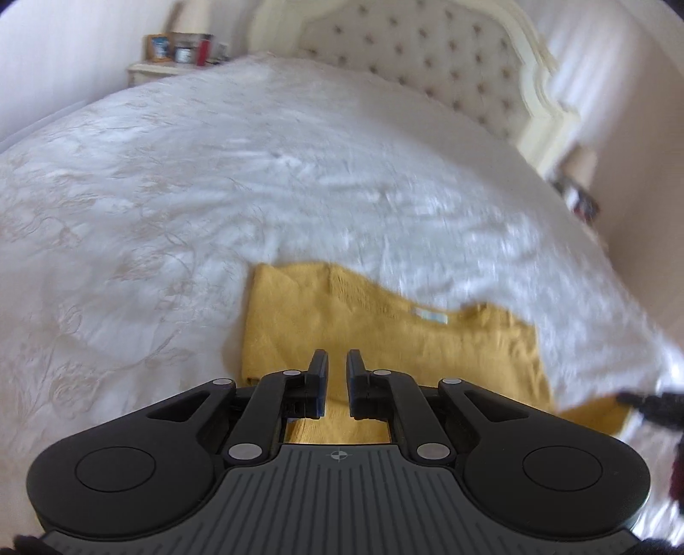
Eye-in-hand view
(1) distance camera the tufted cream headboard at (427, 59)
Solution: ~123 cm
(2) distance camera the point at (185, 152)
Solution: ~48 cm
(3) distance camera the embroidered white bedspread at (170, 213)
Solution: ~37 cm
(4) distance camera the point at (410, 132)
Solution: ~103 cm
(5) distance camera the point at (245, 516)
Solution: ~4 cm
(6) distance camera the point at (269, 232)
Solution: ~40 cm
